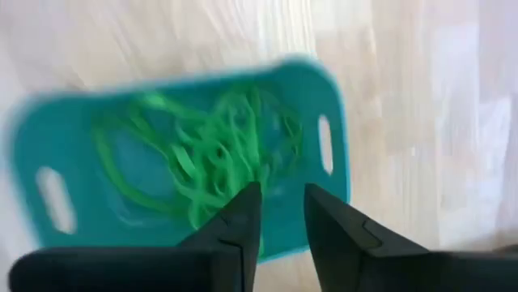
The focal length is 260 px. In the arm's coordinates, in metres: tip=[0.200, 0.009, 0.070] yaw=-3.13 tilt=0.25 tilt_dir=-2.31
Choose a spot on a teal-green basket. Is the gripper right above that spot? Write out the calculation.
Teal-green basket: pixel (48, 138)
Spot straight below the gripper: (258, 155)
Gap right in the picture ≈ -0.132 m
Gap up in the picture ≈ 0.014 m
Picture right, in the arm's axes = (cos(yaw), sin(yaw)) = (cos(-3.13), sin(-3.13)) = (-1.000, -0.012)
Picture up, in the arm's axes = (-sin(yaw), cos(yaw)) = (0.012, -1.000)
Move = gap right × picture right + gap up × picture up = -0.132 × (-1.000, -0.012) + 0.014 × (0.012, -1.000) = (0.132, -0.012) m
Goal = tip + move = (0.200, 0.009) + (0.132, -0.012) = (0.332, -0.003) m
Length of the move = √(0.132² + (-0.012)²) = 0.133 m
Lined up (within 0.02 m)? 0.133 ≥ 0.02, so no
